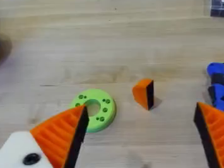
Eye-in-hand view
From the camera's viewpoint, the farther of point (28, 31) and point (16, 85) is point (28, 31).
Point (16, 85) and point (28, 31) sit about 0.17 m from each other.
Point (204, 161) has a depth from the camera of 0.38 m.
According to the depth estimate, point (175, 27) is 0.56 m from the camera.
